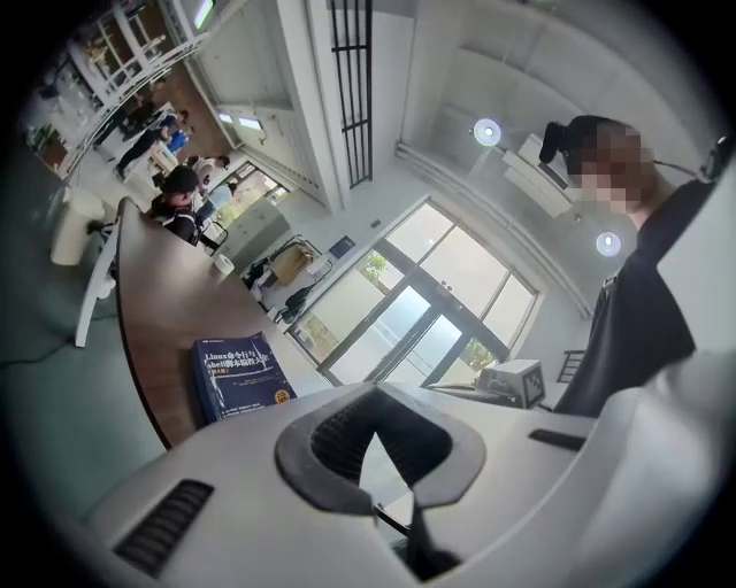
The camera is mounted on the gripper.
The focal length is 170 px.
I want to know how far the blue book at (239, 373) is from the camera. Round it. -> 32 cm
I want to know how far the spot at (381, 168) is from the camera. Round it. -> 366 cm
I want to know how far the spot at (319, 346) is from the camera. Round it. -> 297 cm
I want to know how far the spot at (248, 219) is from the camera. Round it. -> 281 cm
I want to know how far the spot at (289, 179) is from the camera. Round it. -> 362 cm
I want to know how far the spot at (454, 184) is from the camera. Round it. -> 327 cm
